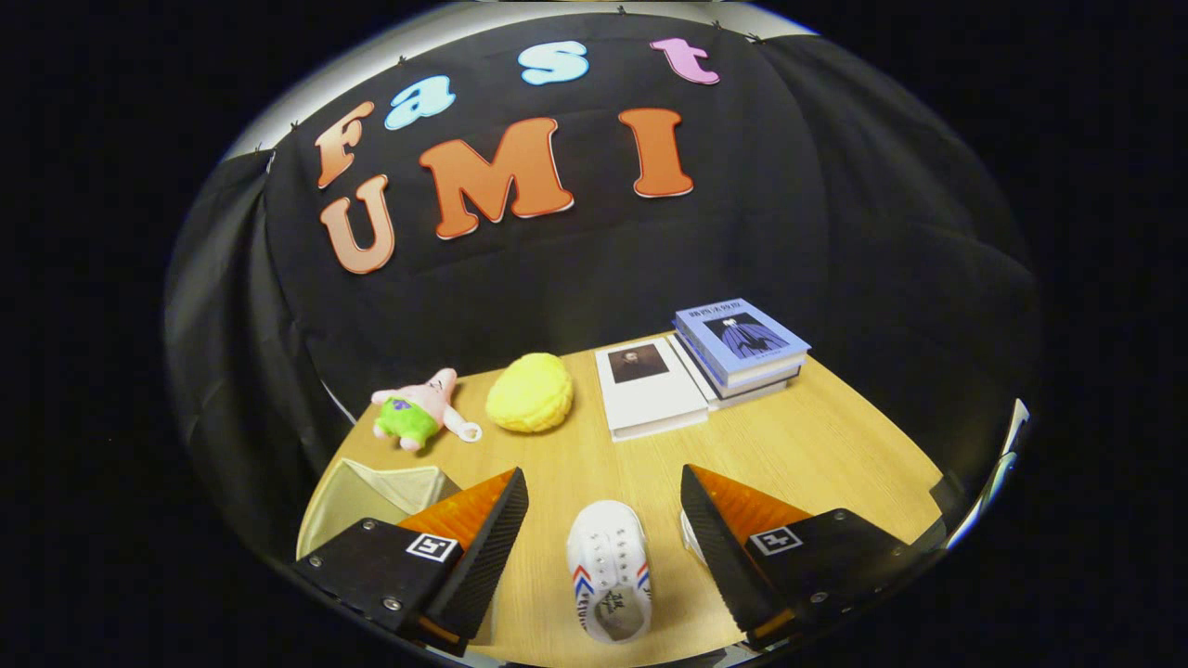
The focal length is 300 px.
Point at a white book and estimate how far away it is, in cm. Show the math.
Position in the image: (647, 388)
Endpoints: (603, 397), (690, 377)
Span in pixels = sqrt((690 - 603)**2 + (397 - 377)**2) = 89 px
Real span ~ 15.2 cm
Depth = focal length * real span / span in pixels = 300 * 15.2 / 89 = 51.2 cm
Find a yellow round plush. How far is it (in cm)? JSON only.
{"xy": [531, 392], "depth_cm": 46.8}
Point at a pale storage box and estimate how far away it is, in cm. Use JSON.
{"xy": [371, 496], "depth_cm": 26.8}
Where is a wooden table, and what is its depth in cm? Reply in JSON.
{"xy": [817, 445], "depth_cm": 32.5}
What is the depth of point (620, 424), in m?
0.43
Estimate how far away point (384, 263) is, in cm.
65.6
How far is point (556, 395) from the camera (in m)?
0.48
